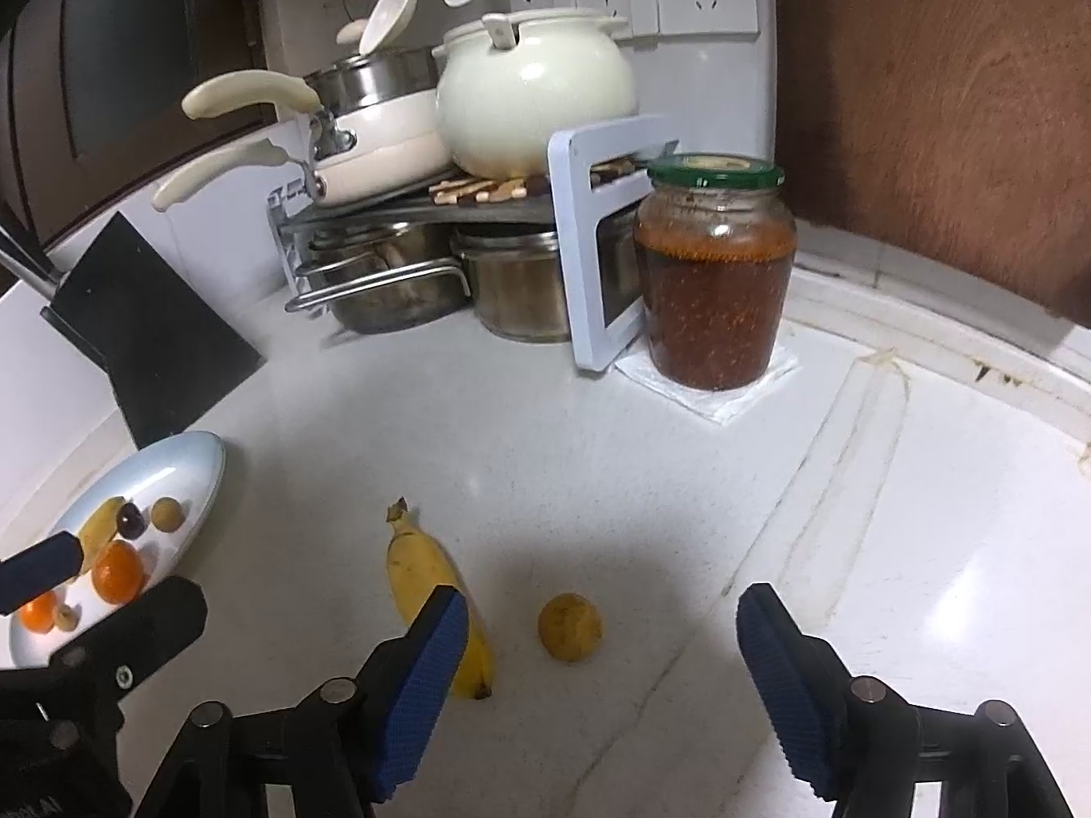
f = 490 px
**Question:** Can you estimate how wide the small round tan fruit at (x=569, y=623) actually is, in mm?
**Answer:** Something like 26 mm.

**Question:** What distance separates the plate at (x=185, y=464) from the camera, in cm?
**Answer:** Roughly 30.3 cm from the viewpoint.

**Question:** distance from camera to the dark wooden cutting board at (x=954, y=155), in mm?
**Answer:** I'd estimate 208 mm.

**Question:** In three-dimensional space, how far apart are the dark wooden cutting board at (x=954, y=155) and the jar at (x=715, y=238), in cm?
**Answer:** About 18.5 cm.

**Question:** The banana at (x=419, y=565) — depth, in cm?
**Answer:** The camera is 20.6 cm from the banana at (x=419, y=565).

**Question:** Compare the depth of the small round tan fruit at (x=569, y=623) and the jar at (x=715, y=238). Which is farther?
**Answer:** It would be the jar.

